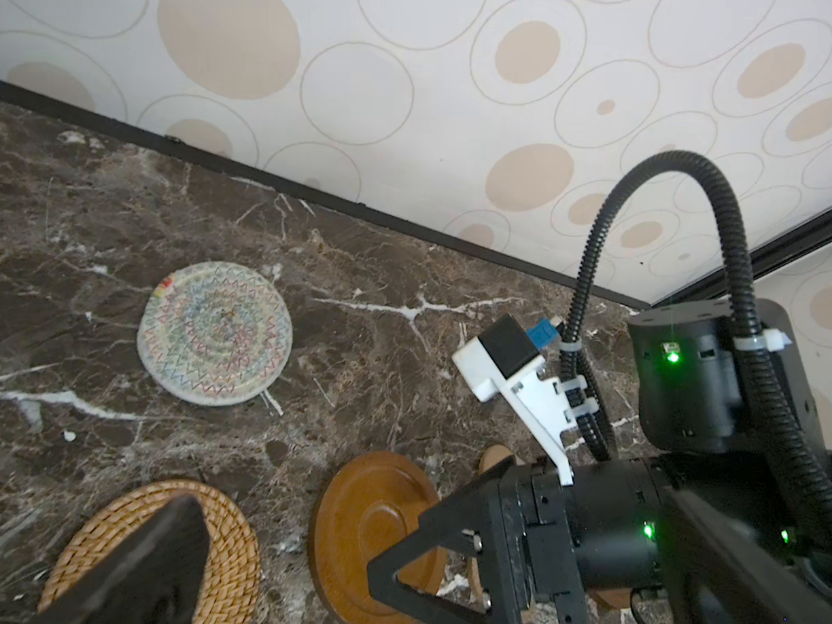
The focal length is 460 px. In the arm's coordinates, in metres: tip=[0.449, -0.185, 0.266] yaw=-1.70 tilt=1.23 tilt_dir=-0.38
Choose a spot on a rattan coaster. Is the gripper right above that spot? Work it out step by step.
Rattan coaster: pixel (230, 587)
Where the gripper would land: (168, 616)
Gap right in the image ≈ 0.028 m
Gap up in the image ≈ 0.014 m
Image right, in the arm's axes = (cos(yaw), sin(yaw)) = (cos(-1.70), sin(-1.70)) = (-0.129, -0.992)
Image up, in the arm's axes = (-sin(yaw), cos(yaw)) = (0.992, -0.129)
Move = gap right * image right + gap up * image up = 0.028 * (-0.129, -0.992) + 0.014 * (0.992, -0.129) = (0.010, -0.030) m
New position = tip + move = (0.449, -0.185) + (0.010, -0.030) = (0.459, -0.215) m
Distance to move = sqrt(0.010^2 + (-0.030)^2) = 0.032 m
Lined up (within 0.02 m)? 0.032 >= 0.02, so no
